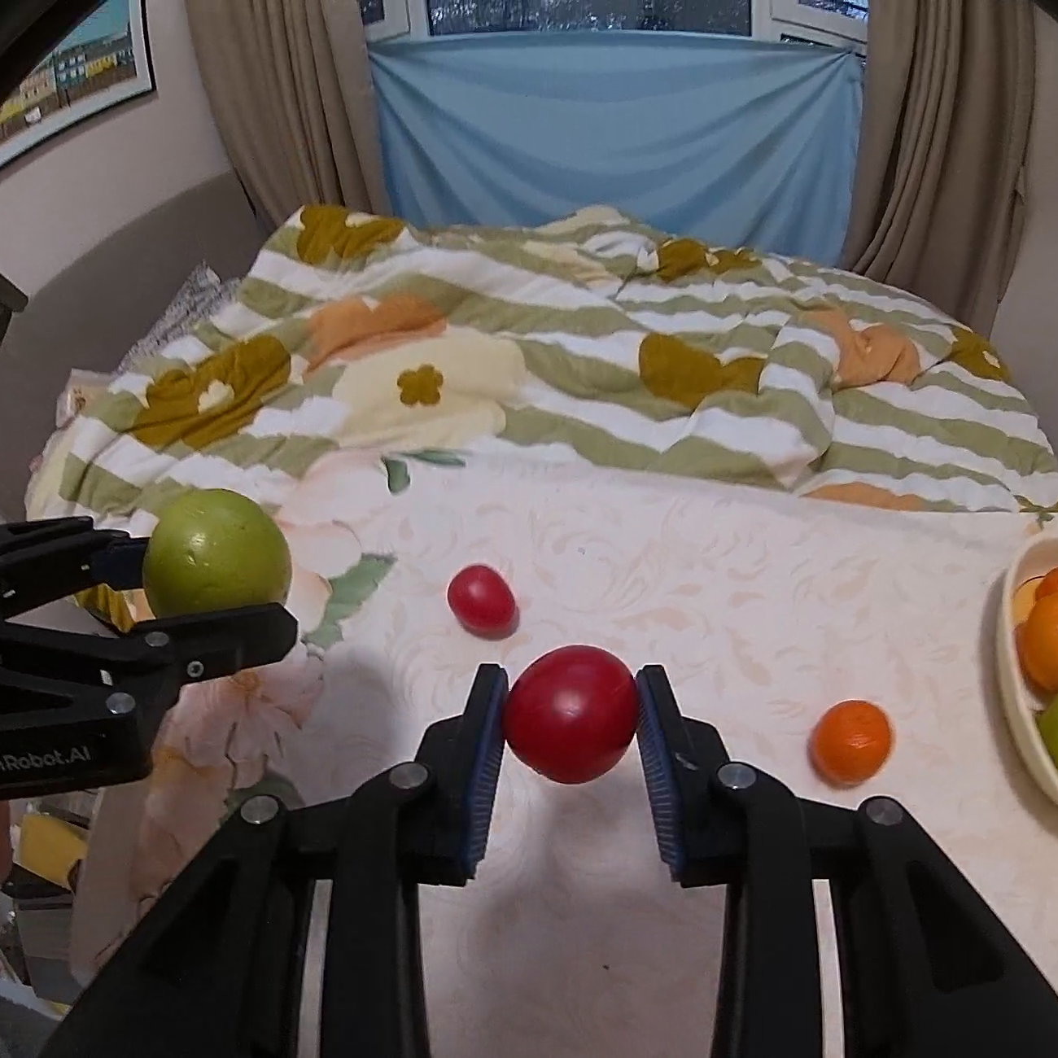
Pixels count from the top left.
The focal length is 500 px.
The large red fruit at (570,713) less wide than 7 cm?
Yes
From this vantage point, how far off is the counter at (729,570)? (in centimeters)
25.9
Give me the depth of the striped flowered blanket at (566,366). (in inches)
25.3
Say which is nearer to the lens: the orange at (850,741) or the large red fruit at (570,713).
large red fruit
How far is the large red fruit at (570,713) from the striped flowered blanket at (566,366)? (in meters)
0.613
